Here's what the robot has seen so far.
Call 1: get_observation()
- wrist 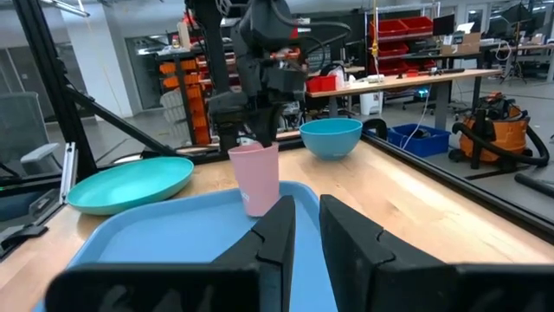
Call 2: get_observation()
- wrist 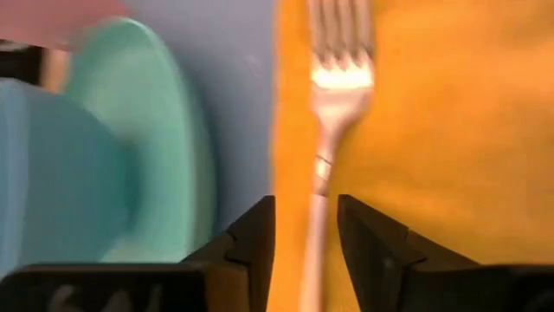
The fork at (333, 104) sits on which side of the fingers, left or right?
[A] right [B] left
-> [A] right
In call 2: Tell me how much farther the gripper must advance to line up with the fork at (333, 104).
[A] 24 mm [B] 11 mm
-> [A] 24 mm
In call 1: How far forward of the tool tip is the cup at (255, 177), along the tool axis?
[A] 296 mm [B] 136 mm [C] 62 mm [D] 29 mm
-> [A] 296 mm
